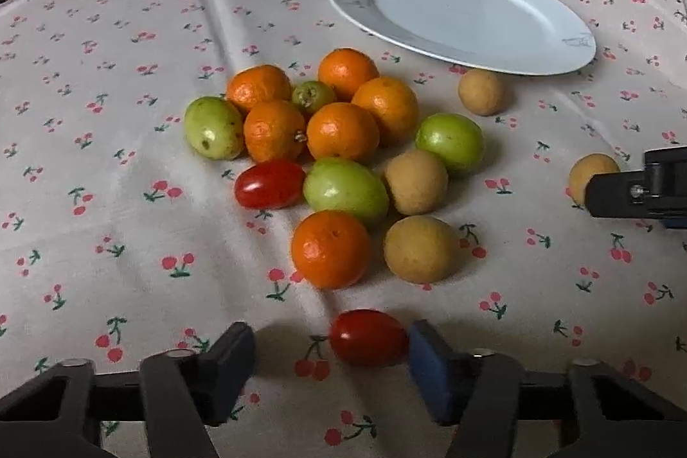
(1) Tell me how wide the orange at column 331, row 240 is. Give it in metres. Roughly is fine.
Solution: 0.03 metres
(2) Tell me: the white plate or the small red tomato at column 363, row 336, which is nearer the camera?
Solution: the small red tomato
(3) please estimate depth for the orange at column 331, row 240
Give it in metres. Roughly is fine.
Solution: 0.17 metres
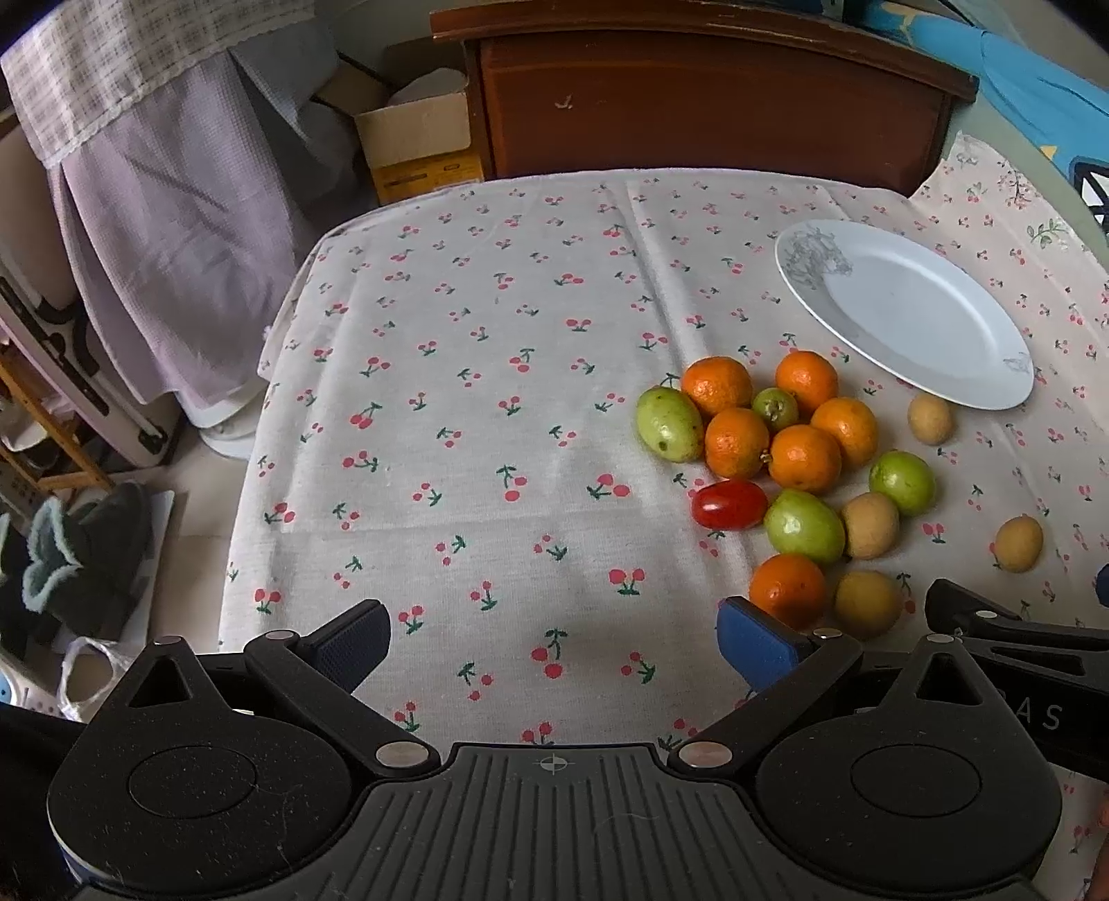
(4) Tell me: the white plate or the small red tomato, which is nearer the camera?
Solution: the small red tomato
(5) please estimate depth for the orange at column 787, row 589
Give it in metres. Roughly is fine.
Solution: 0.17 metres
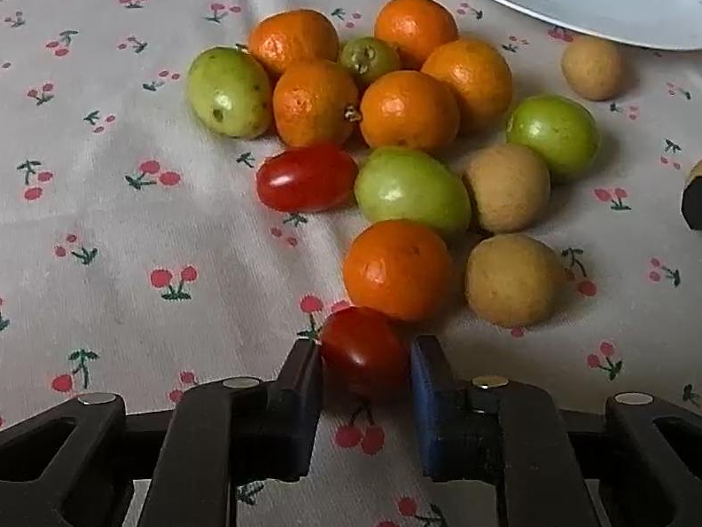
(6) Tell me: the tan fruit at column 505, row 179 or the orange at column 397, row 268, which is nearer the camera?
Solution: the orange
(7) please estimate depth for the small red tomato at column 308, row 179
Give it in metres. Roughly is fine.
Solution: 0.20 metres
